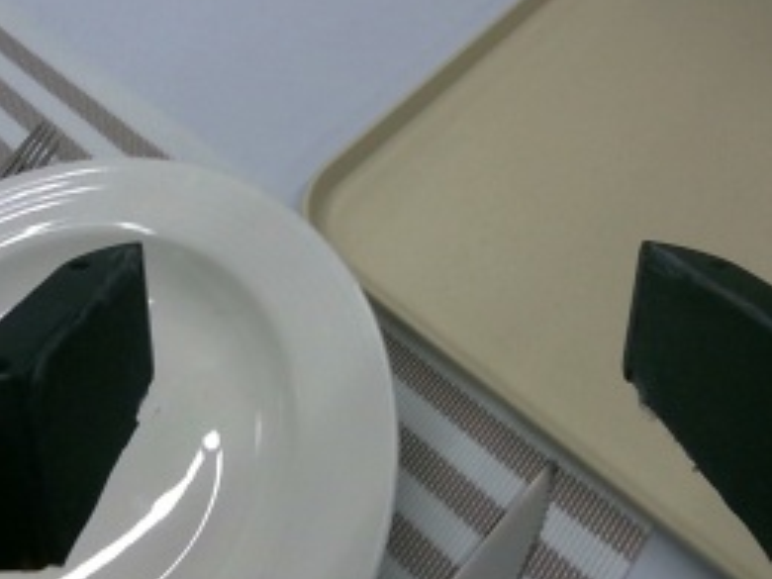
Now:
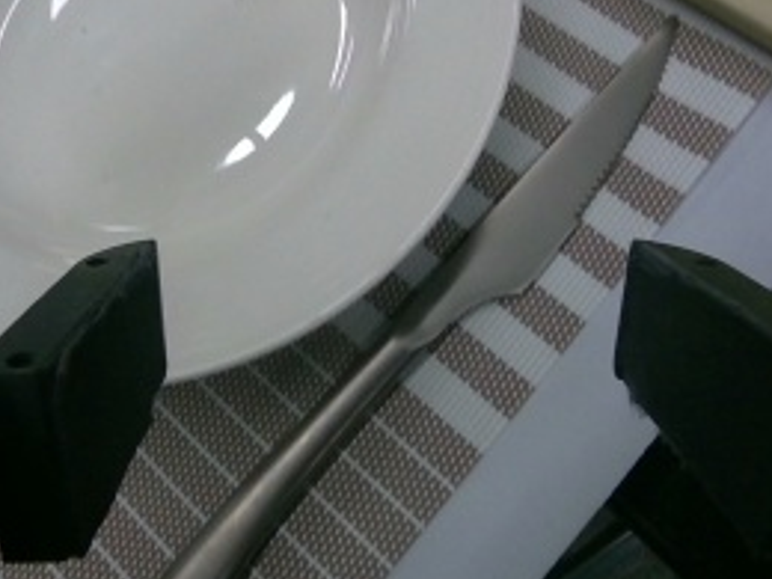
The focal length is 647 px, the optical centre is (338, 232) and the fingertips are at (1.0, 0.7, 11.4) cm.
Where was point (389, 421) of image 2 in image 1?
out of view
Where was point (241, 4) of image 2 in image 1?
[157, 415]
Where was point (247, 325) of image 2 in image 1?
out of view
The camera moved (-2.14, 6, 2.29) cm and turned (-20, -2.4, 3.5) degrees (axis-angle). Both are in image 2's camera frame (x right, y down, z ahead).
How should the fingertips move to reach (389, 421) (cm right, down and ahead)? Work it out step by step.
Same point in image 1: out of view, so can't triangulate
Estimated depth ≈ 17.9 cm
Right of the camera = (x − centre x) × depth ÷ focal length = (389 − 338) × 17.9 ÷ 647 = 1.4 cm
Down from the camera = (y − centre y) × depth ÷ focal length = (421 − 232) × 17.9 ÷ 647 = 5.2 cm
From the fingertips = (right, down, depth) − fingertips = (1.4, 5.2, 17.9) − (1.0, 0.7, 11.4) = (0.4, 4.5, 6.5) cm
Between the fingers? no
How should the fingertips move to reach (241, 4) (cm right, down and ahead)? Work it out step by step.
Same point in image 1: (157, 415)
Lens distortion: small
Without the rotation = (157, 415) rotated by (20, 2.4, -3.5) degrees = (196, 193)
Parallax in y = 193 − 4 = 189 px
Pixels from centre = 193 − 232 = -39 px
Depth = (focal length × move down − pixels from centre × move ahead) ÷ parallax = (647 × 6 − (-39) × 2.29) ÷ 189 = (3882 − (-89.31)) ÷ 189 = 3971.31 ÷ 189 = 21.0 cm
Right of the camera = (x − centre x) × depth ÷ focal length = (241 − 338) × 21.0 ÷ 647 = -3.1 cm
Down from the camera = (y − centre y) × depth ÷ focal length = (4 − 232) × 21.0 ÷ 647 = -7.4 cm
From the fingertips = (right, down, depth) − fingertips = (-3.1, -7.4, 21.0) − (1.0, 0.7, 11.4) = (-4.1, -8.1, 9.6) cm
Between the fingers? no
